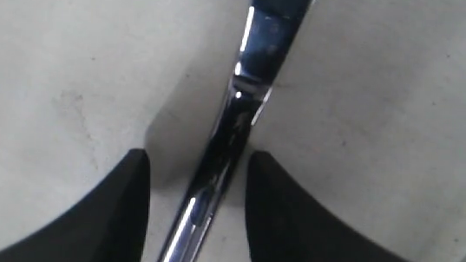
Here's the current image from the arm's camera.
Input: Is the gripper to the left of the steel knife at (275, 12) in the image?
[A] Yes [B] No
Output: A
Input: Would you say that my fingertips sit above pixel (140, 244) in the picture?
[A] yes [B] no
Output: A
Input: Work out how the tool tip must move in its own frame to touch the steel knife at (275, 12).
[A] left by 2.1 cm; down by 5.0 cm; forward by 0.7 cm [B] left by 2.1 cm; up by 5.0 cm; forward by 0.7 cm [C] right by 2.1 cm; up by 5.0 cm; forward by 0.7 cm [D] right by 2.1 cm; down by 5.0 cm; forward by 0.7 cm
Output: C
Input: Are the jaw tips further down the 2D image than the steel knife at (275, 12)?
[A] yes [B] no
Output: A
